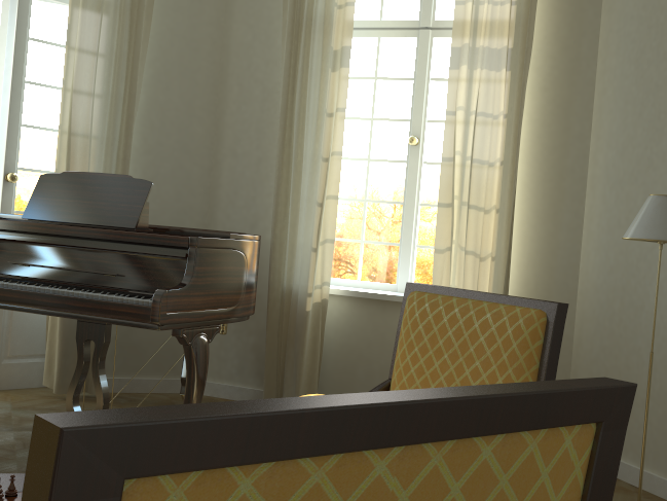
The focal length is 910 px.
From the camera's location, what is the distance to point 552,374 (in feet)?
8.21

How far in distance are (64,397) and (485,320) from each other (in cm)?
422

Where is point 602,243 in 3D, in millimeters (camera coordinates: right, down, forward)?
(1599, -42, 5311)

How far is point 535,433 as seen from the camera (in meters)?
0.93

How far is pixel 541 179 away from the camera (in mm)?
5624

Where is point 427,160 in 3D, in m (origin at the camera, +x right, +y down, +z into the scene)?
(0.65, -0.62, 6.28)

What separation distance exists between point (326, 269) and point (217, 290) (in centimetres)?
160

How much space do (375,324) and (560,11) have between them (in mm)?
2336

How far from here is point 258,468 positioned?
0.72 meters

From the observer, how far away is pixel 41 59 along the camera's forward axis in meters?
6.31

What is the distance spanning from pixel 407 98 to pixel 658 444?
2.91 meters

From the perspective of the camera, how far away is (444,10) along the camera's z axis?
6247 millimetres

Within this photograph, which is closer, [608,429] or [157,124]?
[608,429]

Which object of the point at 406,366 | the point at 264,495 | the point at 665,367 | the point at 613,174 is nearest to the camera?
the point at 264,495

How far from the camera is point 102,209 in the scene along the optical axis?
4713 millimetres

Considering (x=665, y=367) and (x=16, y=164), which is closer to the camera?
(x=665, y=367)

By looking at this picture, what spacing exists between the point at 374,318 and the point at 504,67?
1839 mm

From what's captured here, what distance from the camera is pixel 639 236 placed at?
14.0ft

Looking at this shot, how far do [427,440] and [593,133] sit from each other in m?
4.98

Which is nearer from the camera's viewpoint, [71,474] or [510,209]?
[71,474]

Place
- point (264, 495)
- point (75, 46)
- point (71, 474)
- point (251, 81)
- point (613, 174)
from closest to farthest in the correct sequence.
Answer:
point (71, 474)
point (264, 495)
point (613, 174)
point (75, 46)
point (251, 81)

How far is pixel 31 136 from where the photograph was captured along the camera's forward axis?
6.30 m

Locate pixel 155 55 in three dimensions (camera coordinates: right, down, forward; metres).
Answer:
(-1.24, -1.37, 6.47)
